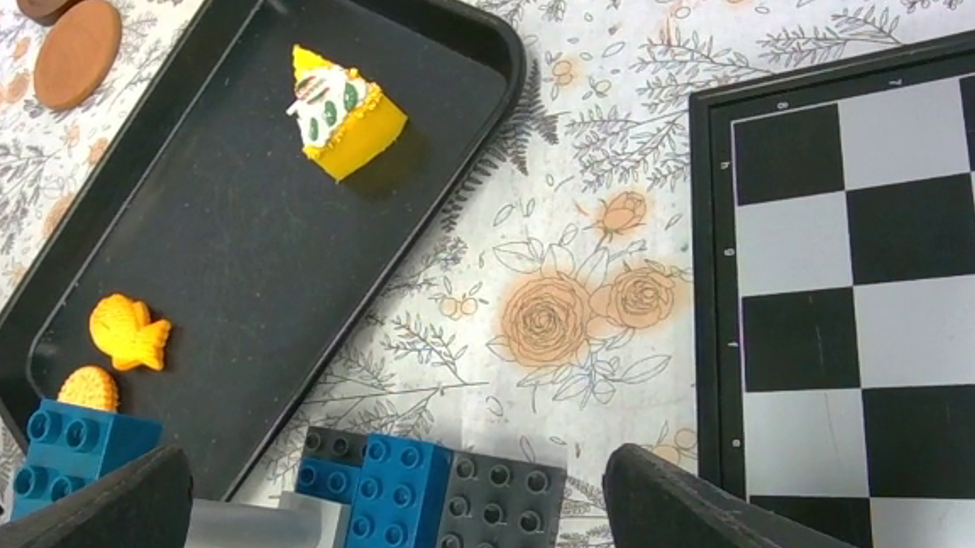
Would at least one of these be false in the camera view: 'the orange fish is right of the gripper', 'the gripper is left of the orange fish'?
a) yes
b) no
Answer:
a) yes
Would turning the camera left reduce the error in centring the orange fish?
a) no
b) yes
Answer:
b) yes
